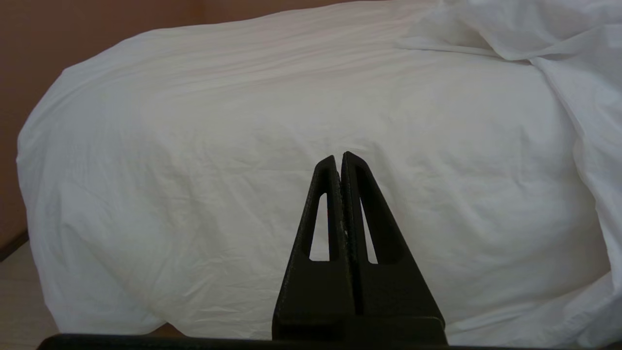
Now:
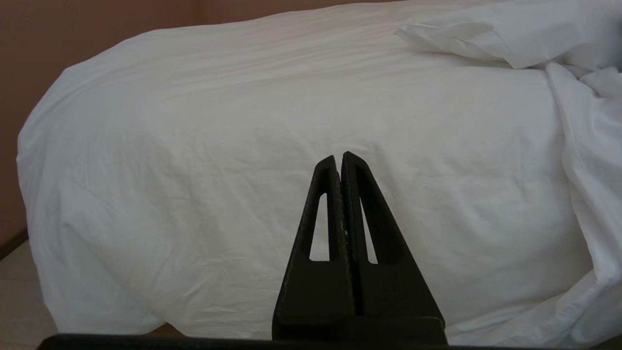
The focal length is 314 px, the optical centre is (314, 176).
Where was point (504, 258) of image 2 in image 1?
[505, 257]
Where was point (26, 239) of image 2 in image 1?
[27, 240]
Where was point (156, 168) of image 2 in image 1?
[155, 169]
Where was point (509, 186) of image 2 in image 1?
[510, 185]
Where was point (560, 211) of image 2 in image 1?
[561, 210]
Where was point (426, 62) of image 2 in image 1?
[427, 61]
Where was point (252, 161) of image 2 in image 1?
[251, 161]
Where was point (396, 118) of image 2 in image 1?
[396, 117]
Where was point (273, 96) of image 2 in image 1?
[273, 95]
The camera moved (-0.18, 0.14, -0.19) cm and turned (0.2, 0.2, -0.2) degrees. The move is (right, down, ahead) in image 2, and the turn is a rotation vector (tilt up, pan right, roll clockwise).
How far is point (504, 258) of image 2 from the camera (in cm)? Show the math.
Same point in image 1: (505, 257)
Lens distortion: small
Without the rotation = (505, 257) rotated by (-0.2, -0.2, 0.2) degrees = (503, 259)
Shift in x = 503 - 504 = -1 px, too small to triangulate
Estimated depth ~ 37.3 cm
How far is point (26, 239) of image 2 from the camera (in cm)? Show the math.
Same point in image 1: (27, 240)
Lens distortion: too large to triangulate
Estimated depth ~ 119.9 cm
